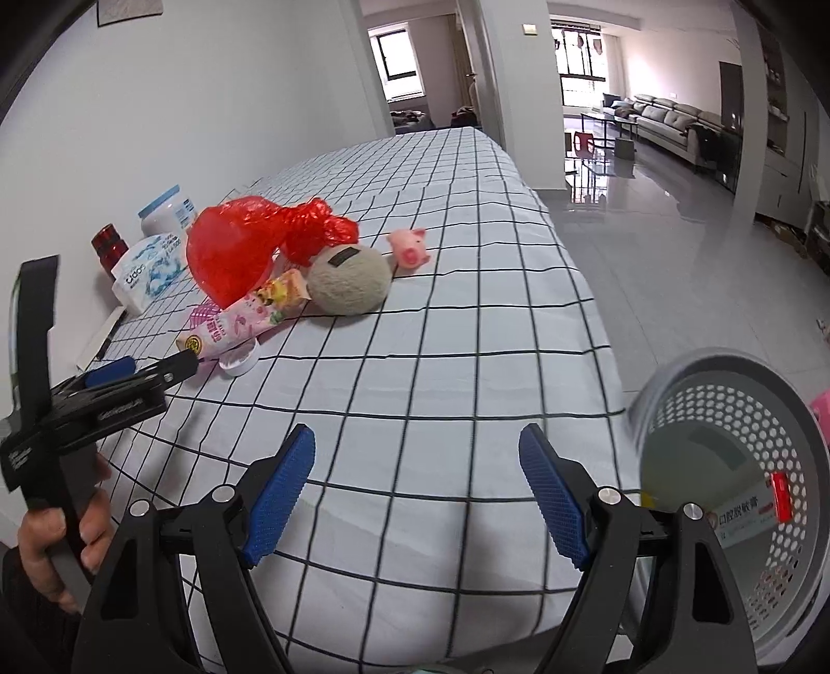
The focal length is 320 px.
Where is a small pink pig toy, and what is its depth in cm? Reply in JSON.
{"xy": [410, 248], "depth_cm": 26.3}
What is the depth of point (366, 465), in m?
0.17
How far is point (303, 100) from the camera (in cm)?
123.4
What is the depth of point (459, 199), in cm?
37.2
